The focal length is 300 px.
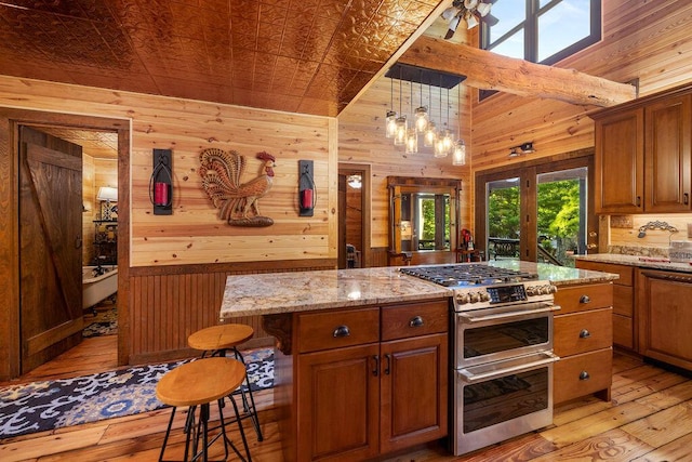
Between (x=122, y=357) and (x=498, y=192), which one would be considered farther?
(x=498, y=192)

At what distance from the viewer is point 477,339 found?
5.87 feet

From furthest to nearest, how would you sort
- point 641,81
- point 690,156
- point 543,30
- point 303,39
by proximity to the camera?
point 543,30 → point 641,81 → point 690,156 → point 303,39

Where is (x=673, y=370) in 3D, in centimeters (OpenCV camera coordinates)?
(291, 124, 270)

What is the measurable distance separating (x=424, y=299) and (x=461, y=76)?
7.81ft

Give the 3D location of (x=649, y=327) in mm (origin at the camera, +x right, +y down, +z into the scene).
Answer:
(2789, 885, 2781)

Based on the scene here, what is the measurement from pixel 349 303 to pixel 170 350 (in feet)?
7.96

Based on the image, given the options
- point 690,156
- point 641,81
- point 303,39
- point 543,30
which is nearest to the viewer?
point 303,39

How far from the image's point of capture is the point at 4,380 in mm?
2596

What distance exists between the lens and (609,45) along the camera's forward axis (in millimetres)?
3766

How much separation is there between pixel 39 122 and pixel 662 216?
20.3ft

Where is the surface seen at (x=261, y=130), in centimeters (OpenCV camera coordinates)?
(-92, -109, 328)

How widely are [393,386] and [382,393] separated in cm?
7

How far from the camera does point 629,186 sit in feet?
10.4

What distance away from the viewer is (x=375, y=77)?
2.52 meters

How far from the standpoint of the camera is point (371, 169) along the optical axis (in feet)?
16.5

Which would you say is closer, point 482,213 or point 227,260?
point 227,260

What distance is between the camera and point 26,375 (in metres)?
2.69

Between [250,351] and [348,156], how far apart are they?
3169 millimetres

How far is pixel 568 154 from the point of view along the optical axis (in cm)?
409

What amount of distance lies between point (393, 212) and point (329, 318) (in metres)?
3.69

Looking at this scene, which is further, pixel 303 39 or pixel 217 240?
pixel 217 240

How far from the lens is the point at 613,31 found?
371 cm
